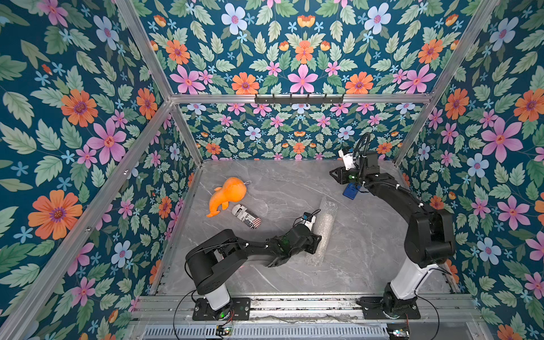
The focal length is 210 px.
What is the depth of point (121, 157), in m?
0.704
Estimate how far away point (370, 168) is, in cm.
72.7
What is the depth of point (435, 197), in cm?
96.9
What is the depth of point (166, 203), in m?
0.963
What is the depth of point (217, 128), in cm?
109.4
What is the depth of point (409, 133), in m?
1.109
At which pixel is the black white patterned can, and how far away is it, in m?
(243, 214), 0.967 m
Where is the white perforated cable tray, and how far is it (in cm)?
(152, 329), 71.8 cm
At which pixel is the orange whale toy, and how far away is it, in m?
(234, 190), 1.012 m
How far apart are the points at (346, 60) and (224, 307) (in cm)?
99.5
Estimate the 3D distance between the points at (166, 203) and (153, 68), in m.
0.570
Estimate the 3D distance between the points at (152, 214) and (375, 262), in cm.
95.6
